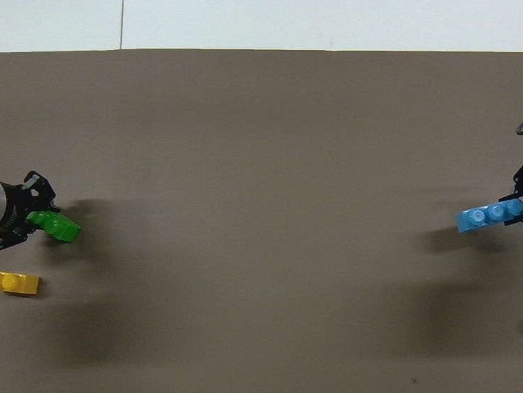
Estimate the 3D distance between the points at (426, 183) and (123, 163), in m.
0.543
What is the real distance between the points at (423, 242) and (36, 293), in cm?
67.7
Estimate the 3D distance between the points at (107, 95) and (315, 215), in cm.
43.8
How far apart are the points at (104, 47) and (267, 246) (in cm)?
48.2
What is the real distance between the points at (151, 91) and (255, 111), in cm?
19.2
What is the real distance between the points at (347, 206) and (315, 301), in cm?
17.9
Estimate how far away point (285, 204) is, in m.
0.873
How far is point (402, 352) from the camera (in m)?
0.841
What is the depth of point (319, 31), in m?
0.910
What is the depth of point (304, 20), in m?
0.910
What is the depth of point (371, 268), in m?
0.854
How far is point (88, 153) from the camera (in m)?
0.879
